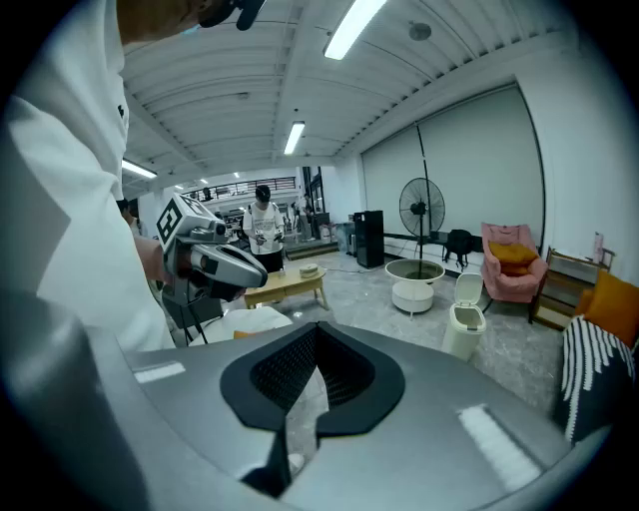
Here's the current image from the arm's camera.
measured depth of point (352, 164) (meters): 3.66
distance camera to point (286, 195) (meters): 5.58
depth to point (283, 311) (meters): 1.73
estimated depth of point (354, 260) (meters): 3.30
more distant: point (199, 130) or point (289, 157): point (289, 157)
